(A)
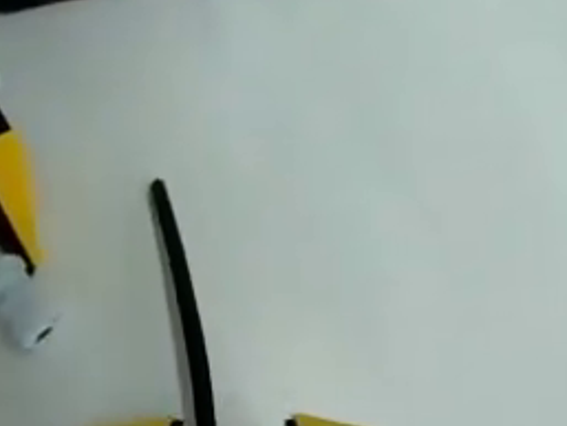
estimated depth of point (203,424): 13.8cm
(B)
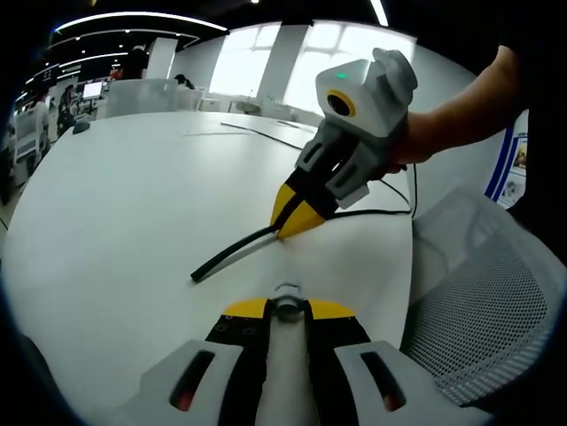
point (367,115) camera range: 11.8cm
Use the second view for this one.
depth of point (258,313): 9.0cm
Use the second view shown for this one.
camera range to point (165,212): 17.2cm
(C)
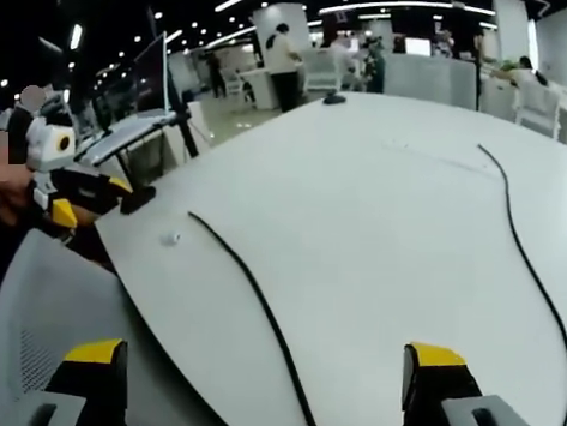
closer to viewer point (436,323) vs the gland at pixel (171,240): Point (436,323)
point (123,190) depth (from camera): 32.5cm
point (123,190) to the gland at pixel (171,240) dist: 11.8cm
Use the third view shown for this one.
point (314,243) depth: 33.5cm
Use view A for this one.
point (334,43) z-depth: 26.9cm
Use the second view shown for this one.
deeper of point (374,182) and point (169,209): Point (374,182)
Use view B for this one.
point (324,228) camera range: 24.0cm
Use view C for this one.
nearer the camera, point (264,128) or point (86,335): Point (86,335)
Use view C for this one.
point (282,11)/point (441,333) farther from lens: Point (282,11)
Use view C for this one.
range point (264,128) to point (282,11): 543.3cm
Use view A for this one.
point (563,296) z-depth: 19.7cm
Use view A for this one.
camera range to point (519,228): 21.5cm
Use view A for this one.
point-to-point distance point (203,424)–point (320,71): 19.0cm
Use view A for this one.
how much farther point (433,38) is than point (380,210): 9.6cm
